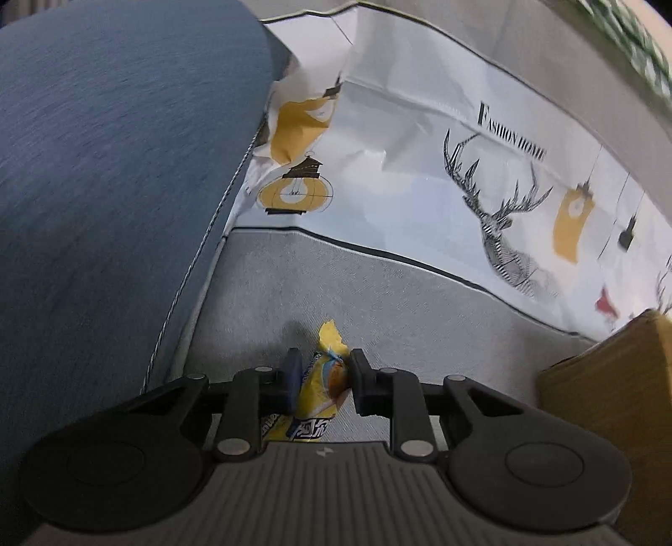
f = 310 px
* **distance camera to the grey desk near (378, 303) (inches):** 8.5
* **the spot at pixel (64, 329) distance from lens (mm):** 56
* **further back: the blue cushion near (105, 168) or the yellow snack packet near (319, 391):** yellow snack packet
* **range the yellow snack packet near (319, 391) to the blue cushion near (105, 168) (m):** 0.111
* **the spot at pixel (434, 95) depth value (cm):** 27.4
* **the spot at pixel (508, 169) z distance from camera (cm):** 32.8
